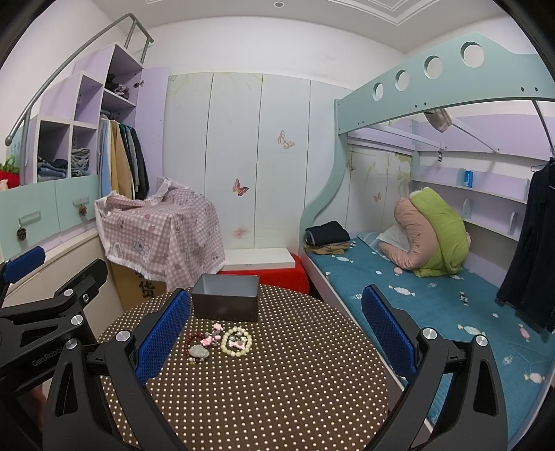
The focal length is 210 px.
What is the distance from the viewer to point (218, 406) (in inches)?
9.03

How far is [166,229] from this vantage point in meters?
0.883

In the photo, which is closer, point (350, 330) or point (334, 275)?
point (350, 330)

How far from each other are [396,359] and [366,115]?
1437mm

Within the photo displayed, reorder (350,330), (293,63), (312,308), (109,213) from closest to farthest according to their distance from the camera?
(350,330), (312,308), (109,213), (293,63)

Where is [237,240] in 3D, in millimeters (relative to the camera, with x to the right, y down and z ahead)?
(-290, 79, 1749)

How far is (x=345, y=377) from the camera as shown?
0.924ft

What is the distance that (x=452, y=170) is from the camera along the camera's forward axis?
4.151 ft

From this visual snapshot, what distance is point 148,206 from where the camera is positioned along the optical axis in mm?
1160

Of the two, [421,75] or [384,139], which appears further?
[384,139]

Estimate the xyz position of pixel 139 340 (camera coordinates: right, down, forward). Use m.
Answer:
(-0.053, 0.043, 0.064)

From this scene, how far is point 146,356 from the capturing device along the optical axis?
61 mm

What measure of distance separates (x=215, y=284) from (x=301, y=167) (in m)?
1.409

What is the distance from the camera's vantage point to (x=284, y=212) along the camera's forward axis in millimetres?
1750

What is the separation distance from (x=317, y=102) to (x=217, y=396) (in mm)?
1903

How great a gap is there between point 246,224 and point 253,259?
1.050 feet

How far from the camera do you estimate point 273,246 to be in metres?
1.813

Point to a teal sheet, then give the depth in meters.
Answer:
(416, 298), 0.932 meters
